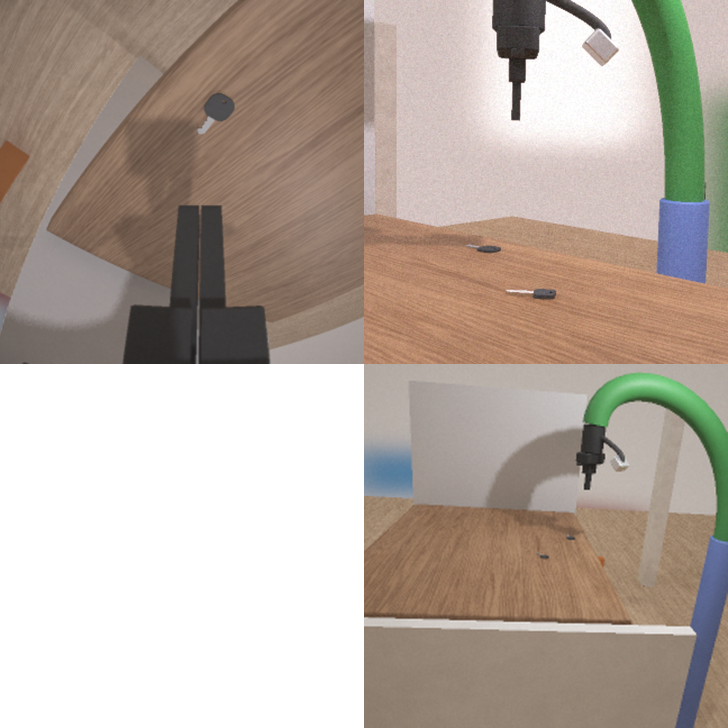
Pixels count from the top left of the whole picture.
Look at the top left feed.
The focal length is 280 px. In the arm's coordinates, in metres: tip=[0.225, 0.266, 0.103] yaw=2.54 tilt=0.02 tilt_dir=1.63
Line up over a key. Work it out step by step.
Key: pixel (216, 110)
Where the gripper would land: (201, 78)
Offset right in the picture ≈ 0.013 m
Offset up in the picture ≈ -0.032 m
Picture right, in the arm's axes = (cos(yaw), sin(yaw)) = (cos(2.54), sin(2.54)) = (-0.824, 0.566)
Picture up, in the arm's axes = (-sin(yaw), cos(yaw)) = (-0.566, -0.824)
Move = offset right * picture right + offset up * picture up = 0.013 * (-0.824, 0.566) + (-0.032) * (-0.566, -0.824) = (0.007, 0.034) m
Goal = tip + move = (0.225, 0.266) + (0.007, 0.034) = (0.232, 0.300) m
Distance to move = sqrt(0.007^2 + 0.034^2) = 0.035 m
Lined up before moving (within 0.02 m)? 0.035 >= 0.02, so no
